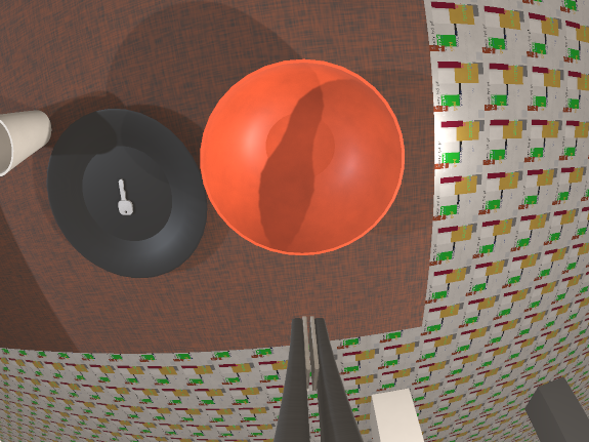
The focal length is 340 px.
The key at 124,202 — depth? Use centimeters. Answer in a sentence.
The key at 124,202 is at a depth of 40.1 centimeters.
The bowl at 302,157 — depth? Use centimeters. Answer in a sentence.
The bowl at 302,157 is at a depth of 38.8 centimeters.
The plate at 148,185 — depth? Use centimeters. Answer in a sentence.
The plate at 148,185 is at a depth of 39.6 centimeters.
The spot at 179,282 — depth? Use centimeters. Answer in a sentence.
The spot at 179,282 is at a depth of 46.7 centimeters.
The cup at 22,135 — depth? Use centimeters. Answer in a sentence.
The cup at 22,135 is at a depth of 29.0 centimeters.
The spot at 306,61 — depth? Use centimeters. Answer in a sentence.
The spot at 306,61 is at a depth of 27.1 centimeters.
